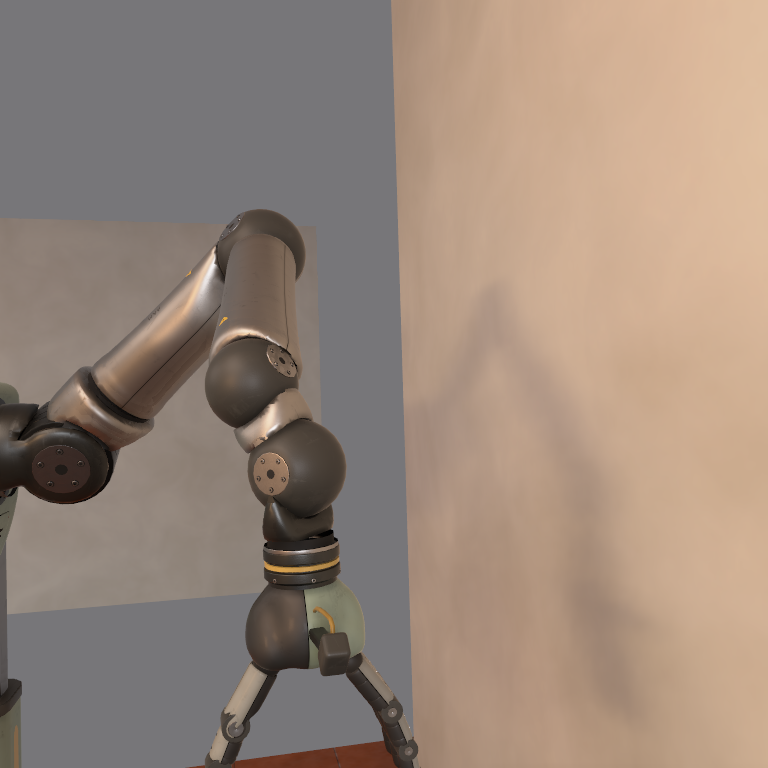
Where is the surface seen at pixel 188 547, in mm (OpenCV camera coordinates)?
(-1395, 1167, 4970)

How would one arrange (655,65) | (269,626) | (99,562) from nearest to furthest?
(269,626), (655,65), (99,562)

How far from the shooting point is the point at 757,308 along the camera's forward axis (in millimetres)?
628

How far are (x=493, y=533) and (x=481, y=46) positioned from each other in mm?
895

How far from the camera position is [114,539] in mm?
4865

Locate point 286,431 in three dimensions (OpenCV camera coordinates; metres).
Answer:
(-0.073, 0.036, 0.525)

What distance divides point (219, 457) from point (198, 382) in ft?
1.846

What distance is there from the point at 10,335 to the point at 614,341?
4.839 meters

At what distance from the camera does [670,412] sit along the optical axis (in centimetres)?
75.6

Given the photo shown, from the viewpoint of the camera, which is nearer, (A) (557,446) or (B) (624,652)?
(B) (624,652)

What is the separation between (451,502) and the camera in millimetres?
1517

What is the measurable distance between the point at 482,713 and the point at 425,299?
2.987ft

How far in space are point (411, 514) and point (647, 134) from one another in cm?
126.5

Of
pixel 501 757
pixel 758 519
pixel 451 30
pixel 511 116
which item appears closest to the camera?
pixel 758 519

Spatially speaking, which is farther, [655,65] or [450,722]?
[450,722]

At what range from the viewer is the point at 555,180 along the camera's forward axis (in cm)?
100.6

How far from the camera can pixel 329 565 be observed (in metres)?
0.529

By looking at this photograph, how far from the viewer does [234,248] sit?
743 mm

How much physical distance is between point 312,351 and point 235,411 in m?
4.703

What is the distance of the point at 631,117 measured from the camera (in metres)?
0.815

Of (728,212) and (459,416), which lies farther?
(459,416)

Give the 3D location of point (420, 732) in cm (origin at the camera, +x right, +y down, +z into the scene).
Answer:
(9.5, 91.0, 181.9)

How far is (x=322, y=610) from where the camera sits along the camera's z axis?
490mm
